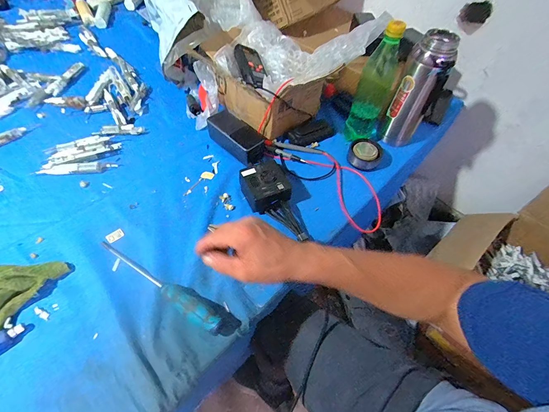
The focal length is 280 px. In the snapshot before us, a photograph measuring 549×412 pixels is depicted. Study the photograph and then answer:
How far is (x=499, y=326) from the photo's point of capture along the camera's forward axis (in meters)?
0.298

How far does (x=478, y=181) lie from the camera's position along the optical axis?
0.879 metres

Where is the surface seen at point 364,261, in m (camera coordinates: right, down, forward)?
(0.113, 0.070, 0.354)

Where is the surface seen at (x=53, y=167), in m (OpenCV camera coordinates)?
(-0.422, -0.073, 0.536)

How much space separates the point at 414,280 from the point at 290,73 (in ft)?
1.640

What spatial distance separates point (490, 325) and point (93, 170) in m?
0.657

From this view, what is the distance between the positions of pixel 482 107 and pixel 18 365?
41.00 inches

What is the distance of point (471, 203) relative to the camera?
3.057 feet

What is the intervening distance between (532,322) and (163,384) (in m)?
0.421

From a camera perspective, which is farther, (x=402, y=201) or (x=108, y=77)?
(x=402, y=201)

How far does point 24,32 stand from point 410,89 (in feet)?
3.336

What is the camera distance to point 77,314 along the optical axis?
403 mm

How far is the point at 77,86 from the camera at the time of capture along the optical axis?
0.699 metres

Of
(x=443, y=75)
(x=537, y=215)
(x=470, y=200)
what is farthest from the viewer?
(x=470, y=200)

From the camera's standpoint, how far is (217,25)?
2.148 ft

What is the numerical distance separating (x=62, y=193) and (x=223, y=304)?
372 millimetres

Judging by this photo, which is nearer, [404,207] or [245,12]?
[245,12]

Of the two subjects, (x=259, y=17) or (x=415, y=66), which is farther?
(x=259, y=17)

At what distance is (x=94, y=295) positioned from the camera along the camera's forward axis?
0.418m

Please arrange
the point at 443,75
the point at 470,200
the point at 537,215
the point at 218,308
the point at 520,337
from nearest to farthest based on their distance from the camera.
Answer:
the point at 520,337, the point at 218,308, the point at 443,75, the point at 537,215, the point at 470,200

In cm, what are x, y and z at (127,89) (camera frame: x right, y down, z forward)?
(-35.6, -28.2, 68.0)

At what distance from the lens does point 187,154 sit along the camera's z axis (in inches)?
23.20

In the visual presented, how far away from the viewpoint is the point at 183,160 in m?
0.580
